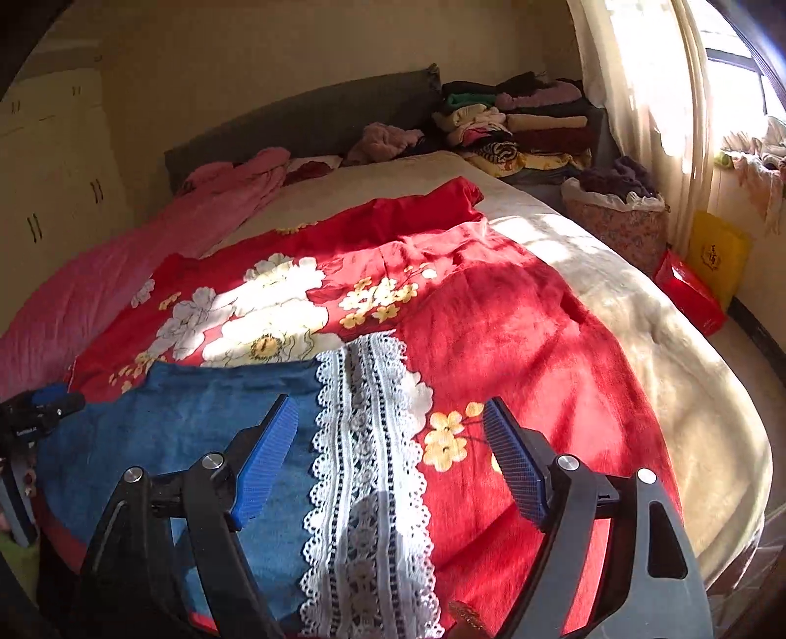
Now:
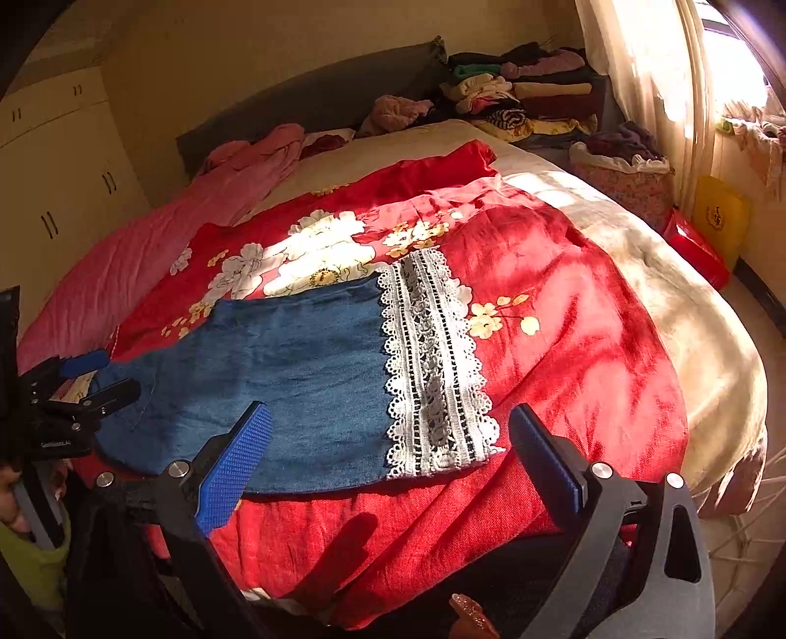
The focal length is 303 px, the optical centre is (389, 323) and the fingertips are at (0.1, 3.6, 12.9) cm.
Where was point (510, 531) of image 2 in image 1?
out of view
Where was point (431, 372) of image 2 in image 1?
[361, 519]
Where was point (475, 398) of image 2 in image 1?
[414, 573]
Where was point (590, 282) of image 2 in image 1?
[589, 379]
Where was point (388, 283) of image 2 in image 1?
[329, 377]
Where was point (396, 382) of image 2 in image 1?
[317, 517]
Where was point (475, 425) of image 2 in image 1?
[410, 608]
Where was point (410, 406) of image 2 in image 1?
[326, 552]
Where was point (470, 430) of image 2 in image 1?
[403, 613]
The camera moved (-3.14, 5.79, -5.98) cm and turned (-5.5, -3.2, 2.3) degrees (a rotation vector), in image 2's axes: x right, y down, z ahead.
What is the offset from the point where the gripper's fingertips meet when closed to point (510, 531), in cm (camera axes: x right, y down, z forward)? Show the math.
Match in image 1: out of view, so can't triangulate
Estimated depth ≈ 12.3 cm
Right of the camera ≈ 6.4 cm
Down from the camera ≈ 11.0 cm
From the fingertips = (right, down, depth) - fingertips = (6.4, 11.0, 12.3) - (0.1, 3.6, 12.9) = (6.3, 7.4, -0.6) cm
Would the fingertips close on that exact spot? no
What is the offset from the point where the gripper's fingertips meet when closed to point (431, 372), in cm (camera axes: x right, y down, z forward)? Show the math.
Match in image 1: (361, 519)
Lens distortion: too large to triangulate
Estimated depth ≈ 20.6 cm
Right of the camera = (x - centre x) * depth / focal length = (431 - 389) * 20.6 / 303 = 2.9 cm
Down from the camera = (y - centre y) * depth / focal length = (372 - 323) * 20.6 / 303 = 3.3 cm
From the fingertips = (right, down, depth) - fingertips = (2.9, 3.3, 20.6) - (0.1, 3.6, 12.9) = (2.8, -0.3, 7.7) cm
Would the fingertips close on that exact spot? no
